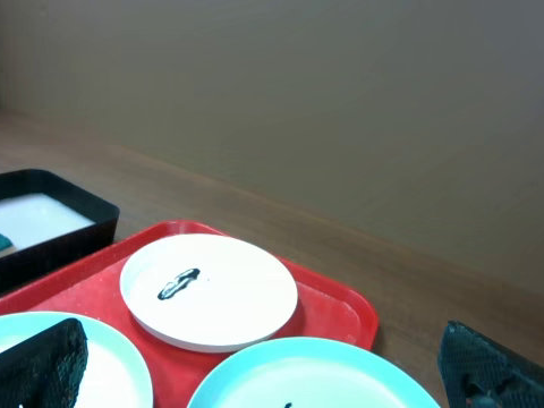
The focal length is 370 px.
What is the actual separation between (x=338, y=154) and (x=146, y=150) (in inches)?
15.54

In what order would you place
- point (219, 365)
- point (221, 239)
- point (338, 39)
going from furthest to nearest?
point (338, 39)
point (221, 239)
point (219, 365)

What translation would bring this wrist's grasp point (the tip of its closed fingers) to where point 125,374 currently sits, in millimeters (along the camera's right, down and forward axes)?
(-111, 98, 186)

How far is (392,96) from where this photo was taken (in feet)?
1.766

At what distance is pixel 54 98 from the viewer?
2.638 ft

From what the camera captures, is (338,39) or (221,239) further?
(338,39)

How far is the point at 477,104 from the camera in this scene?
0.500 metres

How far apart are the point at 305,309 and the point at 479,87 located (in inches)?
14.69

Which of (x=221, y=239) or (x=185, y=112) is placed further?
(x=185, y=112)

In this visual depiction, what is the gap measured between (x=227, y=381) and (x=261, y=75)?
473 millimetres

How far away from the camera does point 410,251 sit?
1.945ft

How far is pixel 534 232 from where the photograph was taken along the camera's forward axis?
1.707 ft

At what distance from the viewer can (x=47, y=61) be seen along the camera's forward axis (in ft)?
2.567

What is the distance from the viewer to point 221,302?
15.30 inches

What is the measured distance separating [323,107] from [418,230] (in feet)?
0.806

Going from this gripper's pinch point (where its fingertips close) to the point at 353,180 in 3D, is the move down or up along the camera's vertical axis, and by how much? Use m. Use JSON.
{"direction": "up", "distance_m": 0.072}

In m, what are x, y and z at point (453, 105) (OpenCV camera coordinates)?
(0.252, -0.136, 0.512)

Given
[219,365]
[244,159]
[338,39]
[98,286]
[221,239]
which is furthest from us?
[244,159]

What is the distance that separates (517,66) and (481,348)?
51.6 cm

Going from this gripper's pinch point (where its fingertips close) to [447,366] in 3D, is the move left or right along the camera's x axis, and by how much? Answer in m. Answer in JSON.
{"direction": "right", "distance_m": 0.046}

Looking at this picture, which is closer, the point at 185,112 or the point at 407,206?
the point at 407,206

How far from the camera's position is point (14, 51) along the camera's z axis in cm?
81.3

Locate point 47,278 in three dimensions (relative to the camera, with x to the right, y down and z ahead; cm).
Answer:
(-21.8, 7.2, 34.9)

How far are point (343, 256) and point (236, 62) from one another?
0.362m

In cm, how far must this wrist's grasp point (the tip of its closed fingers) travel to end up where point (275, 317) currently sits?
28.5

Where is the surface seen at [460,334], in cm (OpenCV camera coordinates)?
(4.5, 3.1, 8.7)

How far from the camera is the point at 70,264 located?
0.373m
